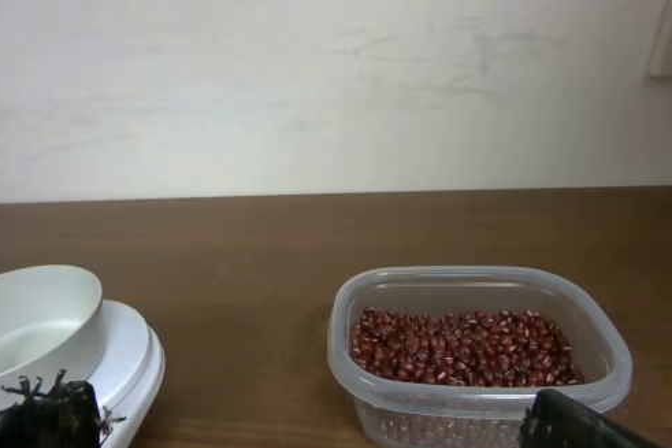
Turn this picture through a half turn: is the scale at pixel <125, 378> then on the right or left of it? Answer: Right.
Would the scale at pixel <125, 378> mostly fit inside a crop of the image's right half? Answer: No.
